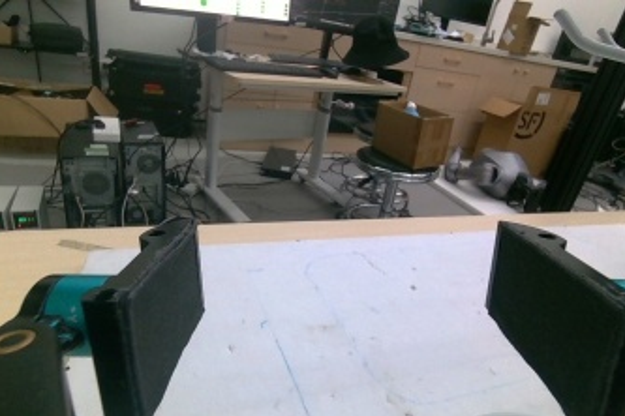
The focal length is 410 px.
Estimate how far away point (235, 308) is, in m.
0.317
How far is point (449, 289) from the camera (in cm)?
38.3
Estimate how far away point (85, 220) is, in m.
1.380
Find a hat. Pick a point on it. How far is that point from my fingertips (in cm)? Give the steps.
Where the fingertips would meet: pixel (340, 251), depth ≈ 11.4 cm
Hat: pixel (376, 51), depth ≈ 160.6 cm
Ahead = object depth - fingertip depth = 160.6 - 11.4 = 149.2 cm
Right of the fingertips ≈ 26.7 cm
Down from the fingertips ≈ -69.5 cm
Straight-line distance = sqrt(ahead^2 + right^2 + down^2) = sqrt(149.2^2 + 26.7^2 + (-69.5)^2) = 166.7 cm
